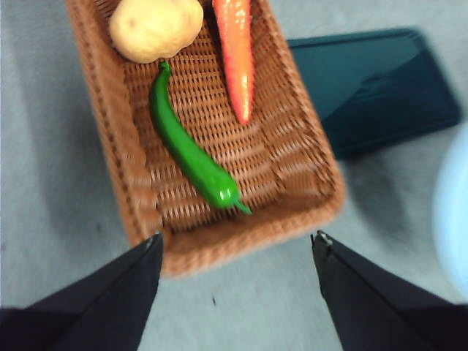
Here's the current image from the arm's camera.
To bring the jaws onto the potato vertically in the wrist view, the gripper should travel 9.3 cm up.
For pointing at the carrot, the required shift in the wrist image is up.
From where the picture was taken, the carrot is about 33.8 cm away.
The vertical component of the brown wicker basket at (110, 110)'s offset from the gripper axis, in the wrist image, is 2.7 cm up.
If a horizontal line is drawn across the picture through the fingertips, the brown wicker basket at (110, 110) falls above it.
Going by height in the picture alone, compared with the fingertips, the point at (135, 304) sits lower.
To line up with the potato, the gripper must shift left.
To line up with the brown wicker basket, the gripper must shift left.
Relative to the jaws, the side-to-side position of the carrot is 0.4 cm left.
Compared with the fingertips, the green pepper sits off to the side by 4.8 cm left.
